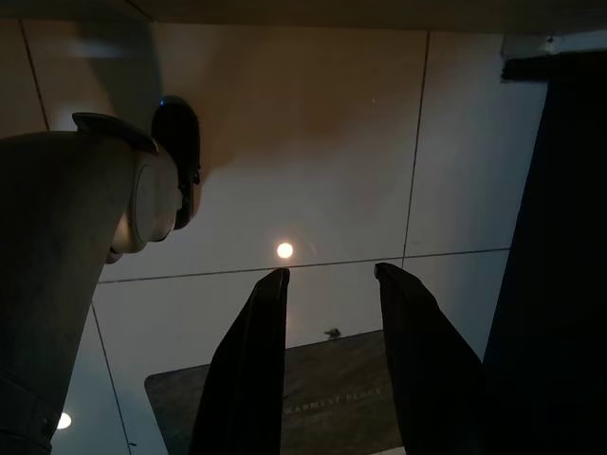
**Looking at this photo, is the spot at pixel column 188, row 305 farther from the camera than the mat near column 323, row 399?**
No

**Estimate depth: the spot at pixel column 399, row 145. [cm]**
59.9

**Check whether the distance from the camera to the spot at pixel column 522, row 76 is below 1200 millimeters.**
Yes

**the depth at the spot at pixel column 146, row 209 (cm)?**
27.0

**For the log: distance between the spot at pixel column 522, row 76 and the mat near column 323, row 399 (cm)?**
66.8

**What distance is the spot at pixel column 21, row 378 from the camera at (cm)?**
11.4

